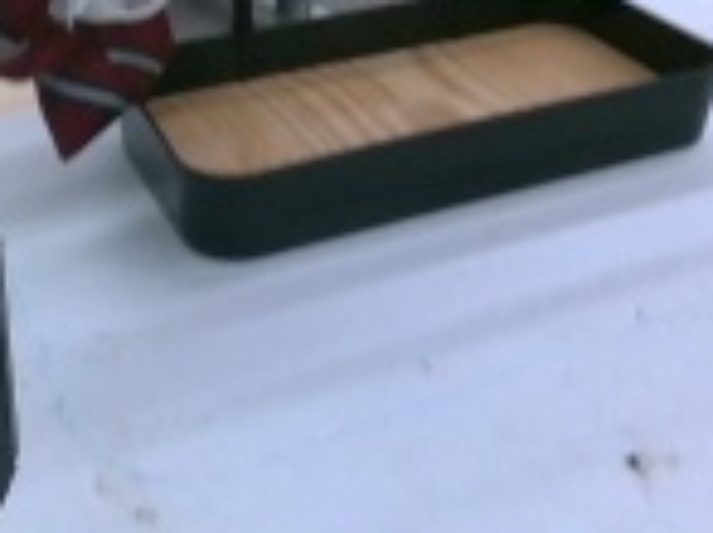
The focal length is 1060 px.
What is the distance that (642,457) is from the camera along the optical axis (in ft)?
0.837

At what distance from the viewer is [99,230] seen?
327 millimetres

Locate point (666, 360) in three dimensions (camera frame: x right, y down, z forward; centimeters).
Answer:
(8.2, 2.5, 28.5)

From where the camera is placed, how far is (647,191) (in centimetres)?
35.6

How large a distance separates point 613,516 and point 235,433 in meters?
0.090

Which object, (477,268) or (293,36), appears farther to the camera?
(293,36)

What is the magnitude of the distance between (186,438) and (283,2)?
0.999 metres

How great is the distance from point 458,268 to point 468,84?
0.107 metres

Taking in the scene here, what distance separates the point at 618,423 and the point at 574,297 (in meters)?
0.051

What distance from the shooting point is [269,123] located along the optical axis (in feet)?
1.215

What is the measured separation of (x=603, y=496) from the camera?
0.245 metres

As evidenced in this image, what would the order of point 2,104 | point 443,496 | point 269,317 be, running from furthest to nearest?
point 2,104 → point 269,317 → point 443,496

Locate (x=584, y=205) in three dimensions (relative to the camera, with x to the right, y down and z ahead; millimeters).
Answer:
(73, -20, 347)

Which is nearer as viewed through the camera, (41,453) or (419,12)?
(41,453)

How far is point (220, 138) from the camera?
36.1cm

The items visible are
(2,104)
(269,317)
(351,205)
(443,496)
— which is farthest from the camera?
(2,104)

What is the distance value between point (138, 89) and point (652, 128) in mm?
174

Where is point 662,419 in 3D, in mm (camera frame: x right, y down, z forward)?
(75, 38, 267)

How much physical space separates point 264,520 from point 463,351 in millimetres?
78

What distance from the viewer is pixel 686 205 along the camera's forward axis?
1.144 ft

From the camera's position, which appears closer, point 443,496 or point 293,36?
point 443,496

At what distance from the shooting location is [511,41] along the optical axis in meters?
0.427

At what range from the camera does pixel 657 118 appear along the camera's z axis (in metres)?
0.364
